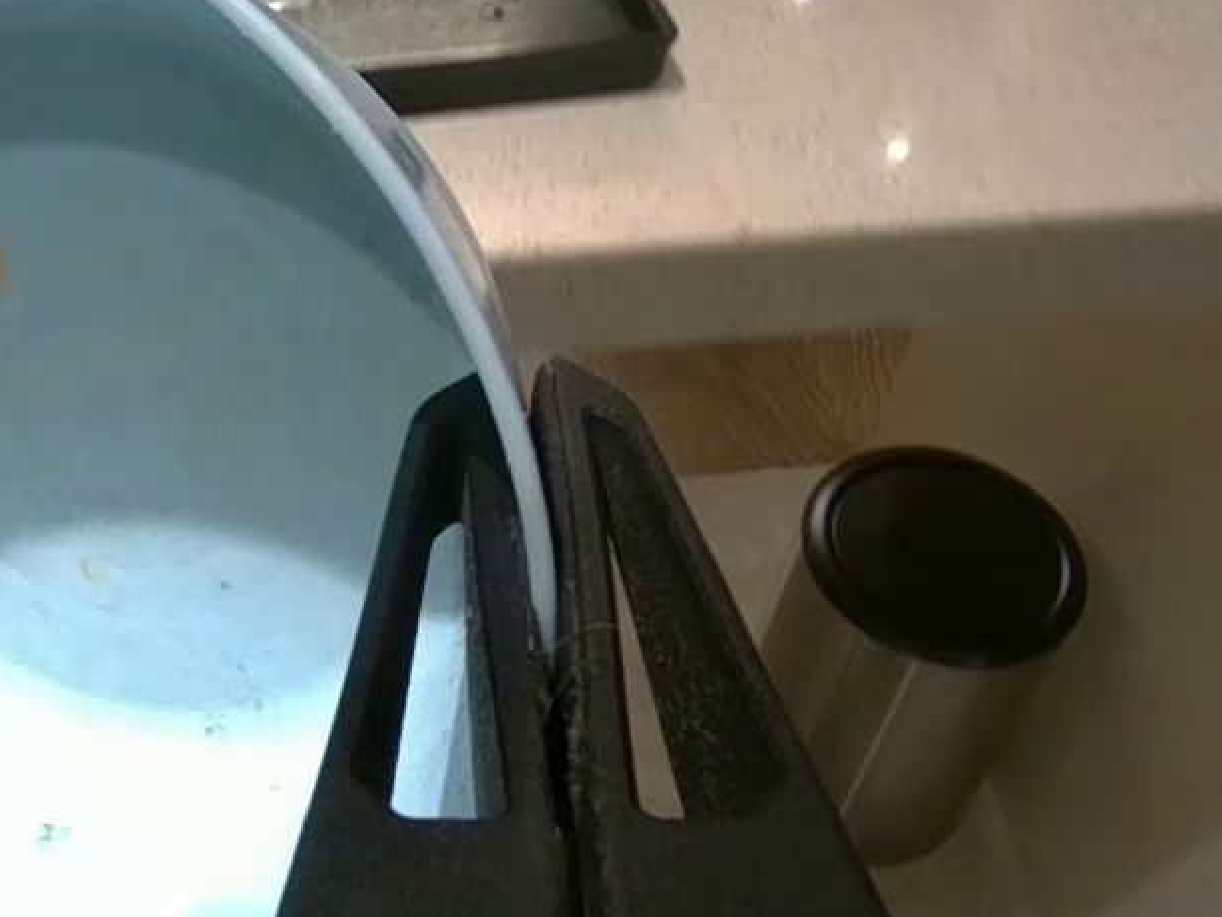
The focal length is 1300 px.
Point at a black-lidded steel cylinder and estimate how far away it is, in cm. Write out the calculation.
Position in the image: (927, 610)
Endpoints: (789, 579), (1013, 713)
Apparent size = √((1013 - 789)² + (713 - 579)²) = 261 px
True size ≈ 18.5 cm
Depth = focal length × true size / apparent size = 1300 × 18.5 / 261 = 92.1 cm
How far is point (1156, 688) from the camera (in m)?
0.908
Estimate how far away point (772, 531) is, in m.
1.371
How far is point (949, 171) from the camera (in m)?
0.377
